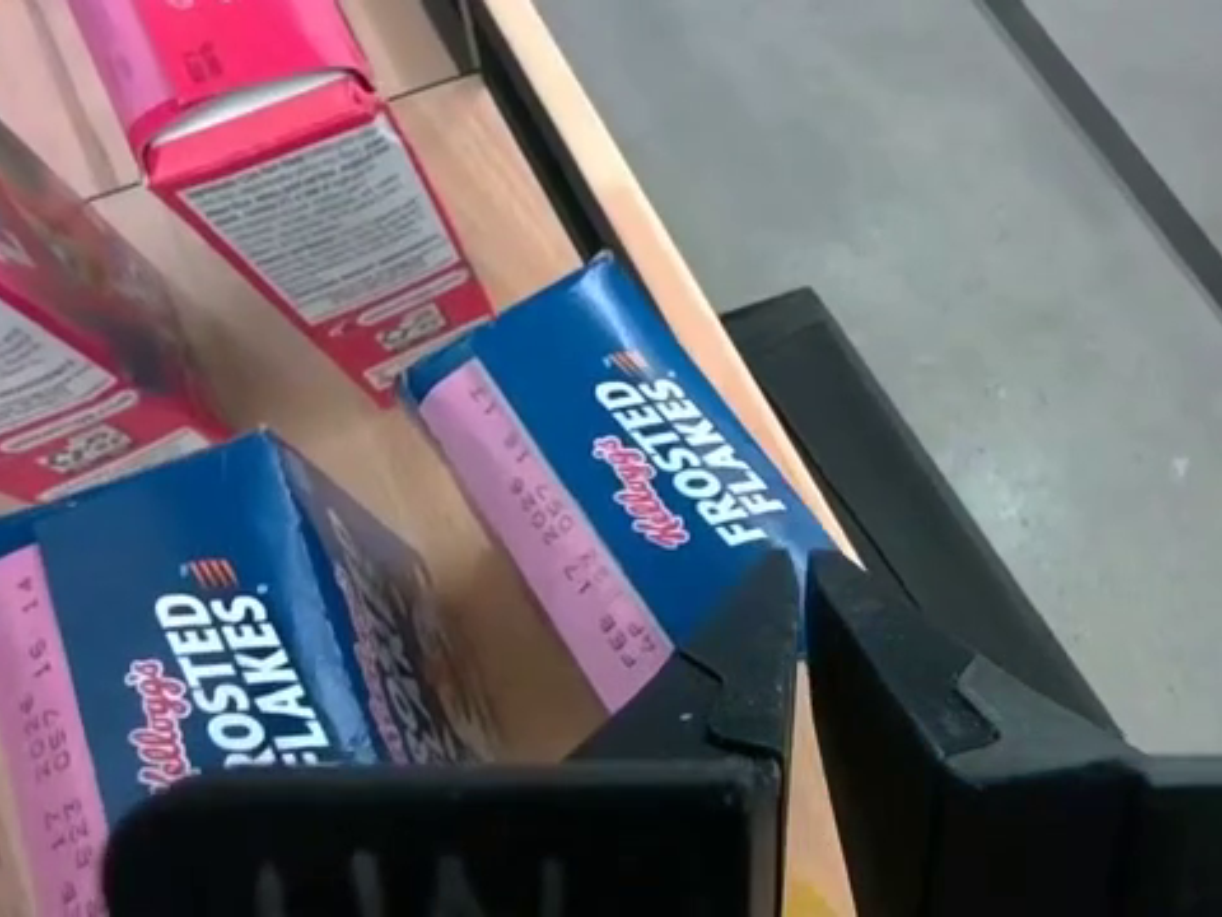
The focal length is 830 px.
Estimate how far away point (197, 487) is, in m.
0.11
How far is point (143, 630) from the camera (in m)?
0.10
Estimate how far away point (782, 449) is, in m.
0.30
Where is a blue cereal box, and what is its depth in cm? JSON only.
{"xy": [630, 495], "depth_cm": 11.7}
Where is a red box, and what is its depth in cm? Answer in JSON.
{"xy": [278, 164], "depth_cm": 13.9}
